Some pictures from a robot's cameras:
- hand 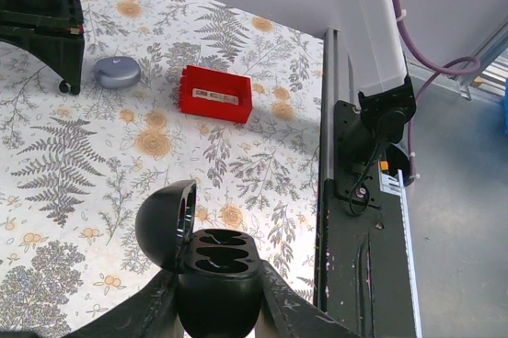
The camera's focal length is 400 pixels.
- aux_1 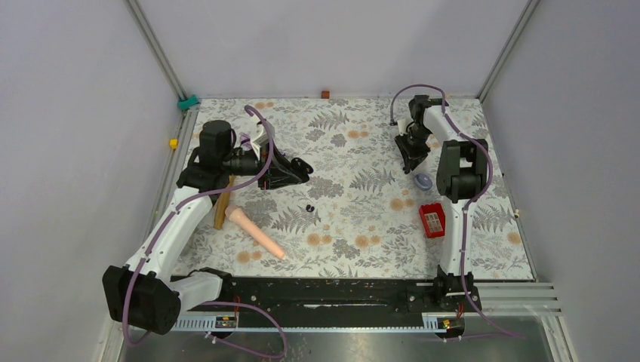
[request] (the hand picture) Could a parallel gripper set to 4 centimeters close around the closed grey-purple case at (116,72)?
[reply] nope
